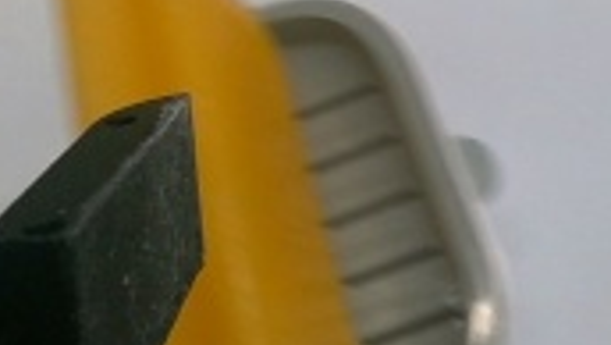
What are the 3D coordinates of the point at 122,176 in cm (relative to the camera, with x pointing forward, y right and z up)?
(8.7, -1.9, 0.0)

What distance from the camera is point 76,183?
3.35 inches

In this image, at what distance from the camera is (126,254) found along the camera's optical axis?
88 mm

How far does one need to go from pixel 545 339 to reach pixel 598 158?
0.231ft

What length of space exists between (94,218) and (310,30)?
0.501 ft

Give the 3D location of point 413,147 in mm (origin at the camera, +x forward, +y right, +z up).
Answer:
(210, 30, 7)

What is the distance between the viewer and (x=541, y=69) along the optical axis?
0.277 metres

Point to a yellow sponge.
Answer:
(218, 257)

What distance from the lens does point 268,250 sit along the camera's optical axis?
0.601ft

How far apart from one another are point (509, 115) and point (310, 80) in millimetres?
83

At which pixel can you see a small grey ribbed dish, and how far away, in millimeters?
(413, 275), 200 millimeters

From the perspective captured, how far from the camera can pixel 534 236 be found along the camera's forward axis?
0.816 feet

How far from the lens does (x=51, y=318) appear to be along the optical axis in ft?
0.254

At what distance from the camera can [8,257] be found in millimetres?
76

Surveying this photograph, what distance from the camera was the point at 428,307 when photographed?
0.643 feet
